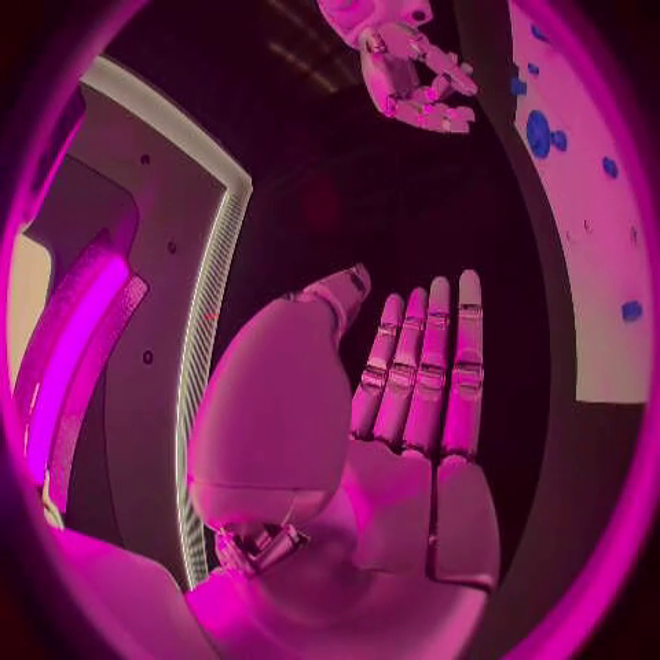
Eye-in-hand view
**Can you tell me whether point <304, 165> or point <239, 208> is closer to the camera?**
Should be point <304, 165>.

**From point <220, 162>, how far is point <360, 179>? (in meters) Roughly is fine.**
roughly 1.40 metres

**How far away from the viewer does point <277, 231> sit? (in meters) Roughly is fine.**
Estimated at 1.03 metres.

